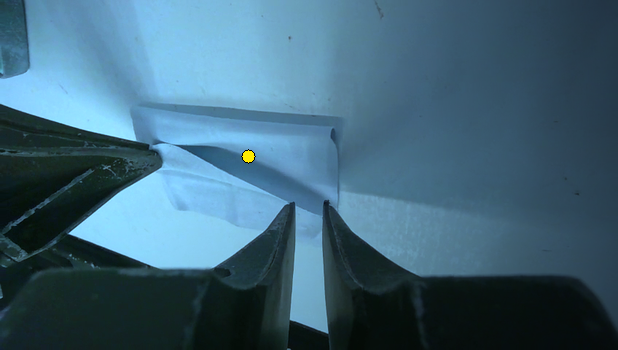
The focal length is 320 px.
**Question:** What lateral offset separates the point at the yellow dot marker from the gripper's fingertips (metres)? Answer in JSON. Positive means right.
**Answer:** {"right_m": -0.033}

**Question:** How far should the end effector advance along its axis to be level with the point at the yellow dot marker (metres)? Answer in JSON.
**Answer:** {"estimate_m": 0.038}

